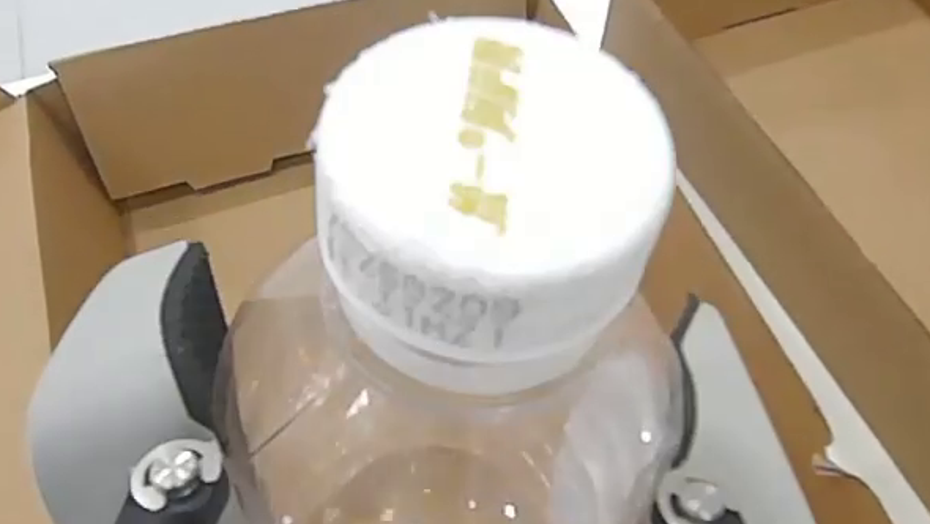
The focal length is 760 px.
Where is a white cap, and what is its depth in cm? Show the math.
Pixel: (494, 171)
Edges: (317, 205), (669, 205)
Apparent span = 669 - 317 = 352 px
Physical span ~ 3.5 cm
Depth = focal length * physical span / apparent span = 760 * 3.5 / 352 = 7.6 cm
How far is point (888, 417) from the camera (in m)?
0.285
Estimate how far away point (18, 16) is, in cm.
160.0
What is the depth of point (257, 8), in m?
1.611
